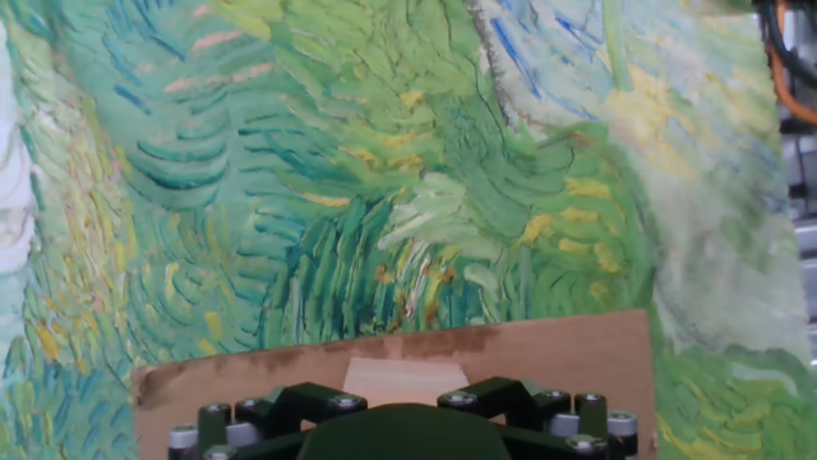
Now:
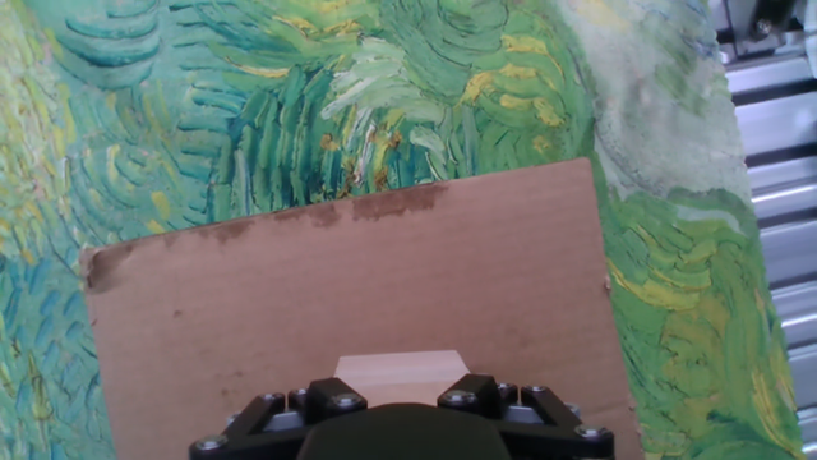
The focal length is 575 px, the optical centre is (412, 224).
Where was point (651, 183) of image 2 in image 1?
[708, 338]
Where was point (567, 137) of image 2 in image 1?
[625, 285]
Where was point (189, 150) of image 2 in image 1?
[246, 273]
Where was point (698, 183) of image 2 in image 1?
[757, 341]
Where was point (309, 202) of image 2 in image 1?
[358, 332]
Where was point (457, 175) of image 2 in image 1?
[509, 315]
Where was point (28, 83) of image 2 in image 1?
[95, 198]
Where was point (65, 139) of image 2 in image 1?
[126, 255]
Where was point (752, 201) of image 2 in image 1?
[812, 363]
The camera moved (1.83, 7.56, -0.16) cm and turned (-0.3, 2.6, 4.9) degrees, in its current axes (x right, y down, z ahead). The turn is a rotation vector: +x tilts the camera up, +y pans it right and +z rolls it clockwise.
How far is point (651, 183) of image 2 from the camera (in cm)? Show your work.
Same point in image 1: (708, 338)
Lens distortion: small
Corrected for the turn = (708, 338) rotated by (0.3, -2.6, -4.9) degrees = (684, 308)
Shift in y = 308 − 183 = 125 px
Pixels from centre = 308 − 224 = 84 px
Depth = (focal length × move down − pixels from centre × move ahead) / shift = (575 × 7.56 − 84 × (-0.16)) / 125 = (4347 − (-13.44)) / 125 = 4360.44 / 125 = 34.9 cm
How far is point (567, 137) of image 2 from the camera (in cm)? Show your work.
Same point in image 1: (625, 285)
Lens distortion: small
Corrected for the turn = (625, 285) rotated by (0.3, -2.6, -4.9) degrees = (600, 264)
Shift in y = 264 − 137 = 127 px
Pixels from centre = 264 − 224 = 40 px
Depth = (focal length × move down − pixels from centre × move ahead) / shift = (575 × 7.56 − 40 × (-0.16)) / 127 = (4347 − (-6.4)) / 127 = 4353.4 / 127 = 34.3 cm
